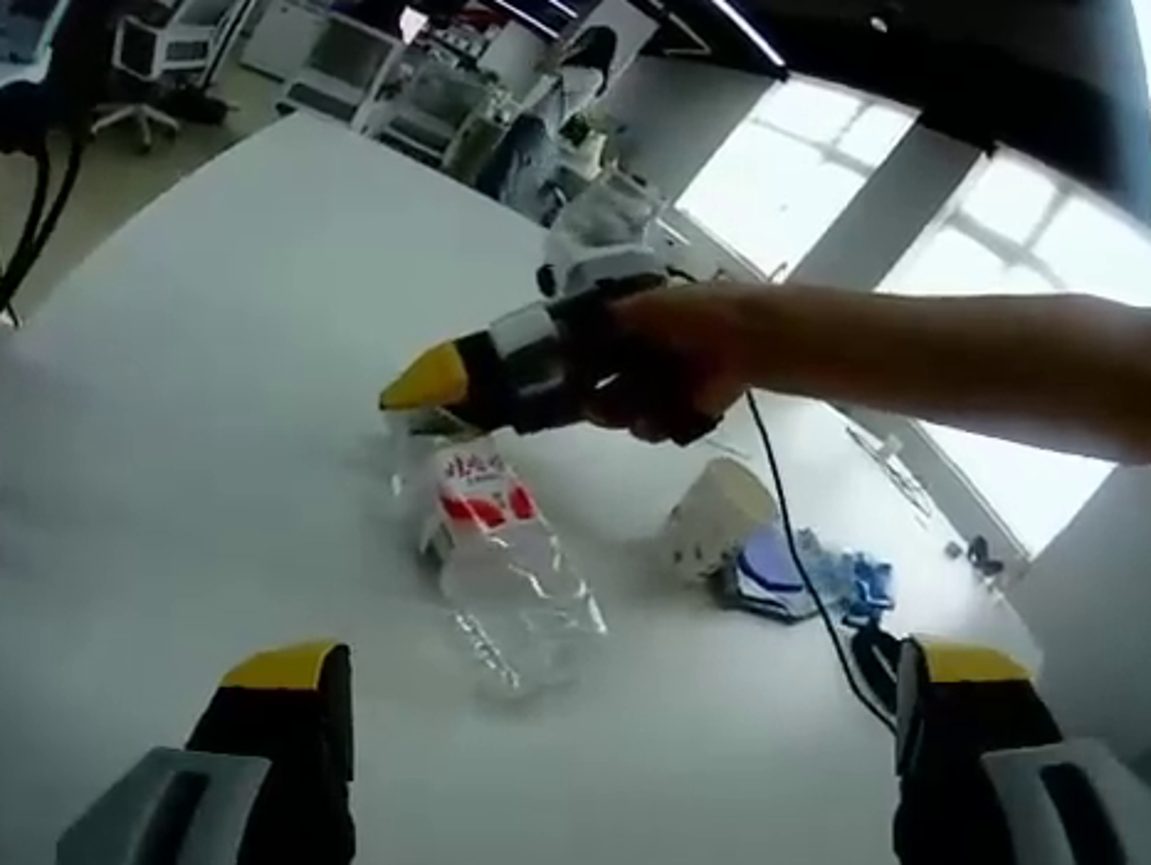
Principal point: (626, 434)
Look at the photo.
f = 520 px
Q: With axes x right, y up, z backward, give the vector in cm that goes from the camera to the bottle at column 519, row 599.
A: (-4.5, -7.7, -21.1)
Q: How is the paper cup positioned relative to the camera? Give its x, y, z in cm, where the axes are x right, y up, z backward.
A: (6.8, -5.7, -33.5)
